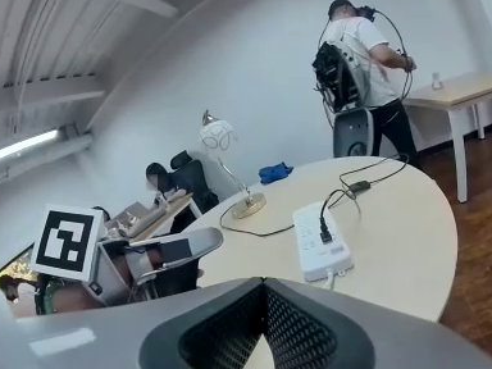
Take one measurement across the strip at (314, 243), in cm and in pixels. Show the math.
Physical size ≈ 8.3 cm
Edges: (297, 251), (338, 233)
Apparent size = √((338 − 297)² + (251 − 233)²) = 45 px
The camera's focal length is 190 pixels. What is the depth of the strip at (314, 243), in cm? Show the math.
Depth = focal length × physical size / apparent size = 190 × 8.3 / 45 = 35.0 cm
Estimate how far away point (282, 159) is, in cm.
195.7
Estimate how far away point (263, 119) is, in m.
1.864
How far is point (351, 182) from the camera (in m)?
0.549
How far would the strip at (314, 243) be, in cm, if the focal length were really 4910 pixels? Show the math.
Depth = focal length × physical size / apparent size = 4910 × 8.3 / 45 = 905.6 cm
